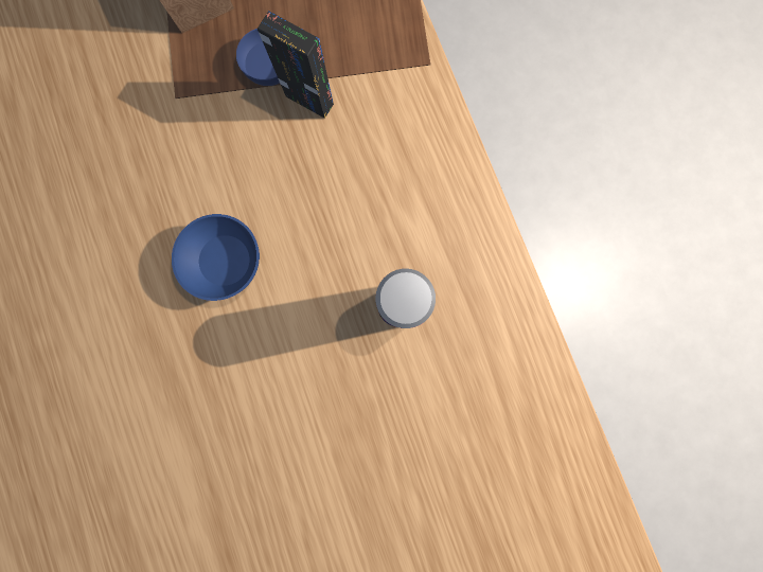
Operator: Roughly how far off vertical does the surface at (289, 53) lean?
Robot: 0°
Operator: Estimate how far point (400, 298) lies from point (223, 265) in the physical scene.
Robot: 25 cm
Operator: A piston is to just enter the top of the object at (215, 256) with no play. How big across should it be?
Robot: 9 cm
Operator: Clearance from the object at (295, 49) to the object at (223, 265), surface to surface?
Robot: 17 cm
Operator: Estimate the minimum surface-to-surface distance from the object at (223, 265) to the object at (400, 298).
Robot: 14 cm
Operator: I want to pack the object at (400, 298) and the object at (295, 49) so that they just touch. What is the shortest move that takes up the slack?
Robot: 22 cm
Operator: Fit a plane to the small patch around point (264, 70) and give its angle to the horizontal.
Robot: 0°
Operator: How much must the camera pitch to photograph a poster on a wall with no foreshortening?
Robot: 85°
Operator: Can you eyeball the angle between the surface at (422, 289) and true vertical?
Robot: 89°
